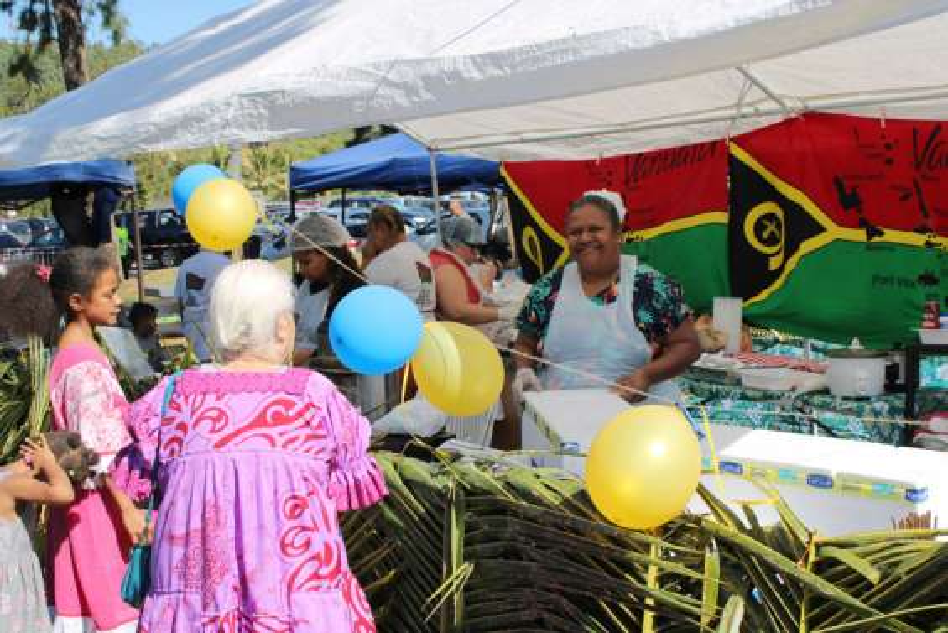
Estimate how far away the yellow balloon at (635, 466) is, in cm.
194.0
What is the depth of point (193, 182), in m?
3.902
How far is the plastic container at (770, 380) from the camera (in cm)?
432.4
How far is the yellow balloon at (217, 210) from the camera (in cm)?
329.7
